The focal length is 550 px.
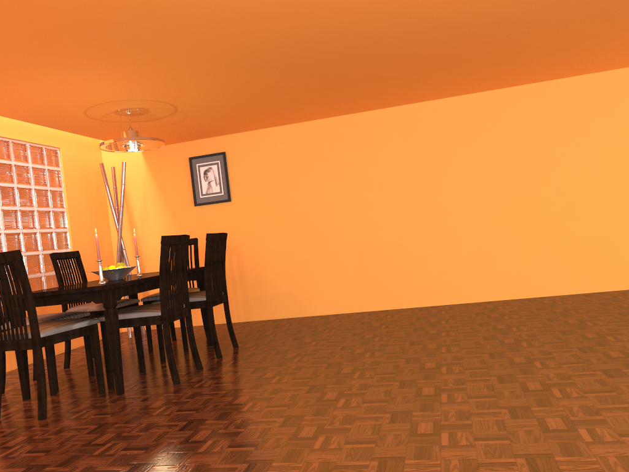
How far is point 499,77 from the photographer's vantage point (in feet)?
13.3

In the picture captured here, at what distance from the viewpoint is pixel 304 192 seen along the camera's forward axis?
4.84 metres

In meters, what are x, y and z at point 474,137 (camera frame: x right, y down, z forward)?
(1.32, -0.81, 4.49)

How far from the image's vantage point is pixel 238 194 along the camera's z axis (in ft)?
16.3

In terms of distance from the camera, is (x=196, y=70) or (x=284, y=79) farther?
(x=284, y=79)

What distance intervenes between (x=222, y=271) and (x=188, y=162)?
1.70 metres

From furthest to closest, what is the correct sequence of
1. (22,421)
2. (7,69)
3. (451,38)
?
(451,38)
(7,69)
(22,421)

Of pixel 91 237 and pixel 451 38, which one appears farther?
pixel 91 237

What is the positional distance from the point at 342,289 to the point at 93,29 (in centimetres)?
301

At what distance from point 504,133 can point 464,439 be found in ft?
10.7

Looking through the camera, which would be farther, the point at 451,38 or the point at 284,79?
the point at 284,79

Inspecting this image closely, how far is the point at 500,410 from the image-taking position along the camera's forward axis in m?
1.96

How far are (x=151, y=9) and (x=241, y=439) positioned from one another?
1.75m

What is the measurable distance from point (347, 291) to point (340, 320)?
391 mm

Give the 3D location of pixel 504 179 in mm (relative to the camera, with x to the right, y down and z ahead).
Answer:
(1550, -459, 4449)

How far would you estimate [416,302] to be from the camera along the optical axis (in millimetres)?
4640

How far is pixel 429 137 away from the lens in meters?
4.58

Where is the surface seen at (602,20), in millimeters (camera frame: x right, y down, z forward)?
(1615, -1209, 3068)

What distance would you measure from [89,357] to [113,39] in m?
1.93

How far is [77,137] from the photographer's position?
496 centimetres

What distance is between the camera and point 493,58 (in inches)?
140

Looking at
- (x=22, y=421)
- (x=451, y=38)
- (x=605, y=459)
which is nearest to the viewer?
(x=605, y=459)

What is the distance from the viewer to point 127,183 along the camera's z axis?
523 cm
